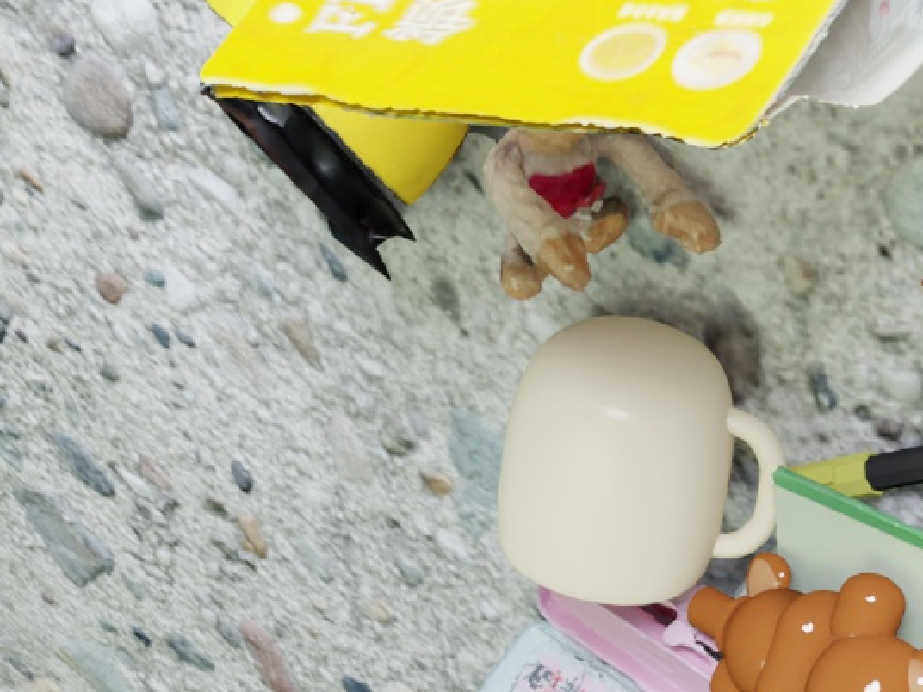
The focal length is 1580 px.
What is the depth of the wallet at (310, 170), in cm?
65.7
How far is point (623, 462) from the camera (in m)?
0.610
